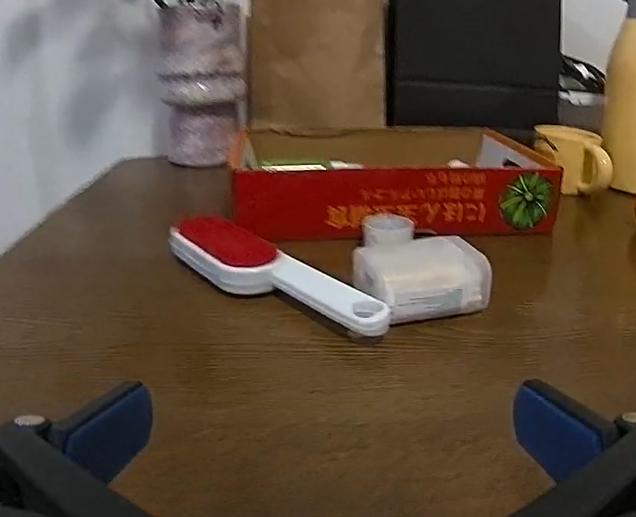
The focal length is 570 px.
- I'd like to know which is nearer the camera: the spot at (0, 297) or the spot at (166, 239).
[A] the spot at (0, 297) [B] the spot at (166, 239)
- [A]
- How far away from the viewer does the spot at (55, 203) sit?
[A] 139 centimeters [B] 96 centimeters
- [B]
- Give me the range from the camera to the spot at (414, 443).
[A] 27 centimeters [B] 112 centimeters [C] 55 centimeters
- [A]
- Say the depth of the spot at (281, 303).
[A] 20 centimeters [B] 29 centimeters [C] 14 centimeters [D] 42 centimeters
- [D]
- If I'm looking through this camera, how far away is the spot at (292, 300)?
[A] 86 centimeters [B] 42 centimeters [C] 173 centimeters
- [B]
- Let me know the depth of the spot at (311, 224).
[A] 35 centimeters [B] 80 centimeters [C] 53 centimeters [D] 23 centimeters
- [C]
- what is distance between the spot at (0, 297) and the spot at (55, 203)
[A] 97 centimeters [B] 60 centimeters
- [B]
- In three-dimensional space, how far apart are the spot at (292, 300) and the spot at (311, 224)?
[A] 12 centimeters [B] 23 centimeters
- [A]
